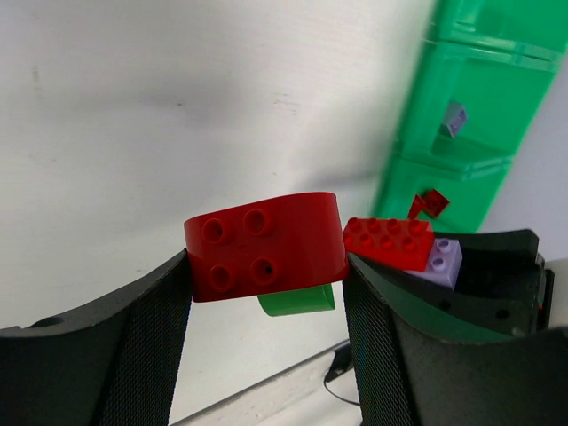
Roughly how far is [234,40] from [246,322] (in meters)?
0.295

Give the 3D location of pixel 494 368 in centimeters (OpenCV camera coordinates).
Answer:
(2.9, 2.1, 4.7)

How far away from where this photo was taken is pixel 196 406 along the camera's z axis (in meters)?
0.423

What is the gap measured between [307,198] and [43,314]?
0.785 feet

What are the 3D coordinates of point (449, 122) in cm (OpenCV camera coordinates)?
(20.3, -11.3, 41.9)

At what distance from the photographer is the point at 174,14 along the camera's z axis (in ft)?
0.685

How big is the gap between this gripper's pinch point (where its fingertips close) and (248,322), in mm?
279

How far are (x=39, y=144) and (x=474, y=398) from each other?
236 millimetres

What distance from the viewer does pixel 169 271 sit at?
4.58 inches

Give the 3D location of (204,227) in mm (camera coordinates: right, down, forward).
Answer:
(-27, 4, 120)

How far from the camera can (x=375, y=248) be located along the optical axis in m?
0.265

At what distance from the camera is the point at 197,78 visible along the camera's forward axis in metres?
0.235

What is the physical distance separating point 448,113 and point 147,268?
0.384 m

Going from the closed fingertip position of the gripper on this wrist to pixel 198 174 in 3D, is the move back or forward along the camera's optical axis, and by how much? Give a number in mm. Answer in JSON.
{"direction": "forward", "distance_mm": 122}

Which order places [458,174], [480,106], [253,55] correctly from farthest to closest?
[480,106], [458,174], [253,55]

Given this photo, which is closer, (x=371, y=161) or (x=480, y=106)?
(x=371, y=161)

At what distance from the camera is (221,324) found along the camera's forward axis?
14.85 inches

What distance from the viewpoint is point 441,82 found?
34.4cm

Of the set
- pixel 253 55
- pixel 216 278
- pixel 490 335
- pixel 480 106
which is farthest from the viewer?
pixel 480 106

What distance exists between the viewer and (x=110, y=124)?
0.217 metres

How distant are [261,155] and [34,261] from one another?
183 millimetres

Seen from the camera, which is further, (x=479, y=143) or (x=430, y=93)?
(x=479, y=143)

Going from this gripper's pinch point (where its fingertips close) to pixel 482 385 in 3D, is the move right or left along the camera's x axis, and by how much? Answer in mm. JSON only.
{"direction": "right", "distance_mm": 35}

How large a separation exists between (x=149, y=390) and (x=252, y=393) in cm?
43.6

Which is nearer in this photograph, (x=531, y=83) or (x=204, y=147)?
(x=204, y=147)

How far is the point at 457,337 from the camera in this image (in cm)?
6.2

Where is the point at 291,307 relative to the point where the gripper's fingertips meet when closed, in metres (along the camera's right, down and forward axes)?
(0.010, 0.024, 0.009)
